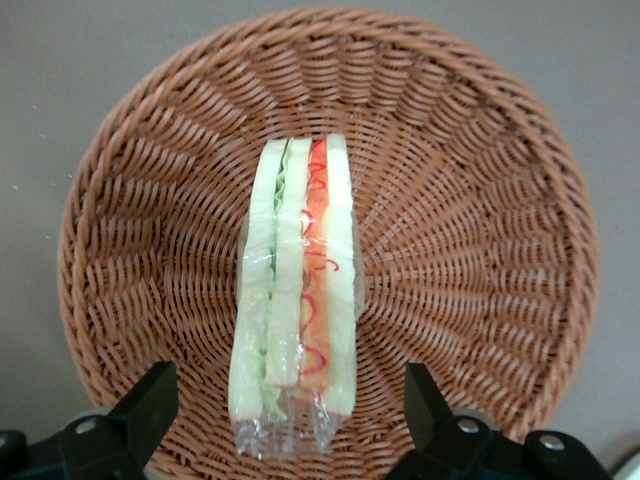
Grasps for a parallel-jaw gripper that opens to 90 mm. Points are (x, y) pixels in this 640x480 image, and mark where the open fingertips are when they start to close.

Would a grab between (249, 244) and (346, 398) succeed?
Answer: No

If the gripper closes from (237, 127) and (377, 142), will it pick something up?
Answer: No

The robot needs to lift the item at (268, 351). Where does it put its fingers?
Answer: [[206, 330], [393, 317]]

